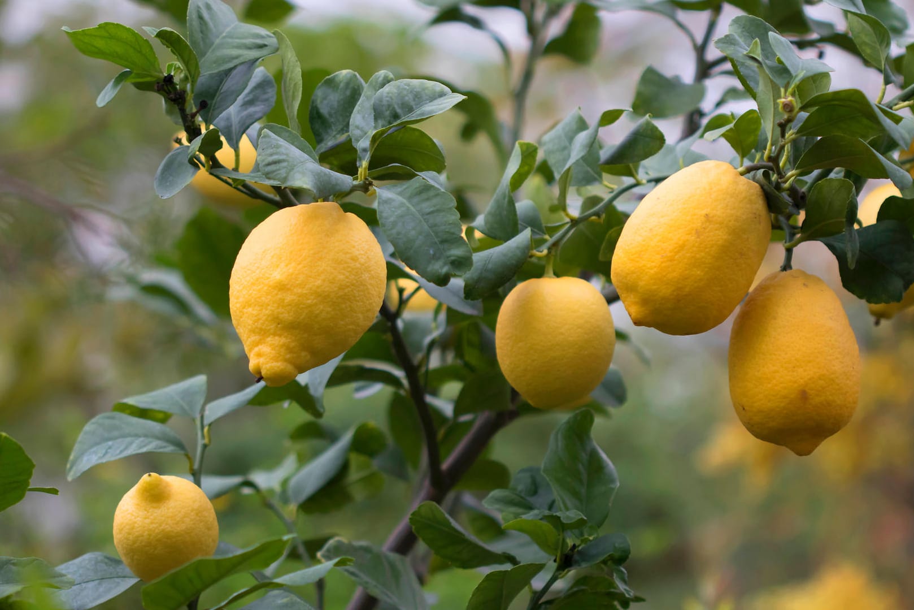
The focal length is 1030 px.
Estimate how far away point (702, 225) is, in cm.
50.4
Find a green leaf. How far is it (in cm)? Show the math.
Position in the image: (120, 441)
Endpoints: (73, 449), (177, 435)
Span in the image = √((177 - 73)² + (449 - 435)²) = 105 px
True span ≈ 5.9 cm
Distance = focal length × true span / span in the image = 1030 × 5.9 / 105 = 57.9 cm
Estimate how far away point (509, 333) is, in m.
0.565
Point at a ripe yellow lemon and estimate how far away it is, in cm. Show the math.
Position in the image: (792, 362)
Endpoints: (789, 271), (798, 454)
Span in the image = √((798 - 789)² + (454 - 271)²) = 183 px
True span ≈ 9.3 cm
Distance = focal length × true span / span in the image = 1030 × 9.3 / 183 = 52.3 cm
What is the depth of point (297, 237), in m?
0.495
